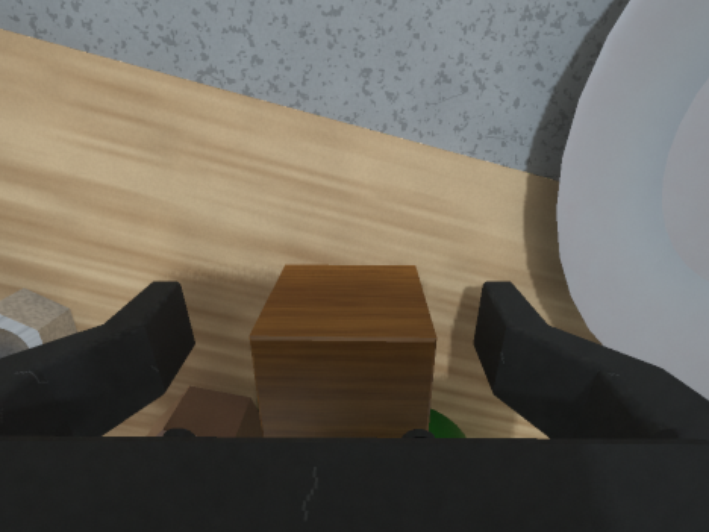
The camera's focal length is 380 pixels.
Report the depth value at the nut @ (20, 319). A rough figure will do. Reply in plain English. Around 12 cm.
Along the viewing direction, how far away is pixel (112, 372)? A rough figure will do. Reply in plain English. Around 9 cm.
Quick one: the block @ (344, 353) or pixel (473, 409), which is farther out from the camera? Reply in plain English. Pixel (473, 409) is deeper.
